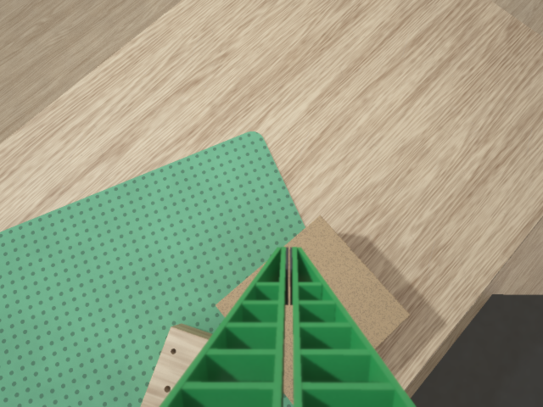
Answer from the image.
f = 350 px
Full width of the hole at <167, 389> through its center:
0.6 cm
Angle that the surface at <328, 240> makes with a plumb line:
90°
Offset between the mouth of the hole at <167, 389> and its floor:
1.0 cm
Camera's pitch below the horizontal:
76°
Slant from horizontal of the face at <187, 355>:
0°
